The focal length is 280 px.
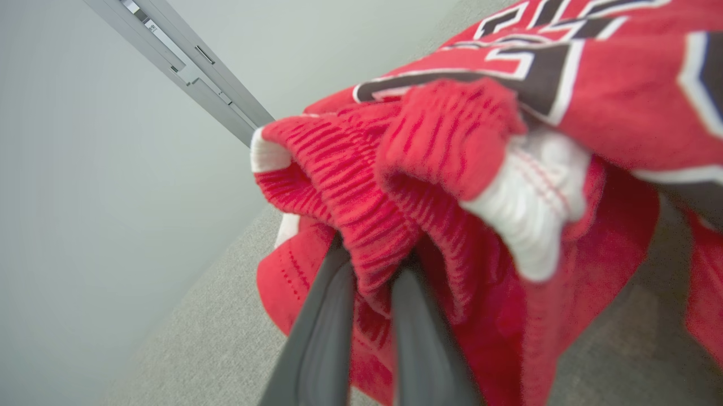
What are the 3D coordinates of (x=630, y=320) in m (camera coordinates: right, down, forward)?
(0.112, 0.053, 0.109)

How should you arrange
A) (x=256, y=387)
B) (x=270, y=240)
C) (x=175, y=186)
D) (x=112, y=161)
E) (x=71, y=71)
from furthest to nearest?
(x=175, y=186) → (x=112, y=161) → (x=71, y=71) → (x=270, y=240) → (x=256, y=387)

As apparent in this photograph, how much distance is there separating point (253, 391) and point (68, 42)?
50.6 cm

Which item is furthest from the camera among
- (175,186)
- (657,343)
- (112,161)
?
(175,186)

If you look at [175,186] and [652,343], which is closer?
[652,343]

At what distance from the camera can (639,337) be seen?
105mm

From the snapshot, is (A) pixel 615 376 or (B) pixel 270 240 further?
(B) pixel 270 240

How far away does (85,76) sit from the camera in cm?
37.7

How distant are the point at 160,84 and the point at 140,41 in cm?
6.4

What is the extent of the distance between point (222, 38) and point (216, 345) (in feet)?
1.538

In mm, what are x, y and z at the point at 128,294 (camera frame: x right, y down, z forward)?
(-447, 192, 515)

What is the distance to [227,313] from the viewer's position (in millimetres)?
237

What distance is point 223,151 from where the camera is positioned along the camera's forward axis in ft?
1.720

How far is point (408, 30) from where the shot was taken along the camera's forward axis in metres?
0.660

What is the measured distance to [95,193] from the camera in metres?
0.433

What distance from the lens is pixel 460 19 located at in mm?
372

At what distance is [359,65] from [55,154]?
1.832ft

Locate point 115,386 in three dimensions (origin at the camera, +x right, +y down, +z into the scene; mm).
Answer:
(-250, 197, 265)

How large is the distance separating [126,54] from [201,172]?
212 millimetres

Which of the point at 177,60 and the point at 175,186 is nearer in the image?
the point at 177,60

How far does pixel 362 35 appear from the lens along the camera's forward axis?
23.58 inches

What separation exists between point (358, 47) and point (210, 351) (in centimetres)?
60.4

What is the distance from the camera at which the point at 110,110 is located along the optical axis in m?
0.408
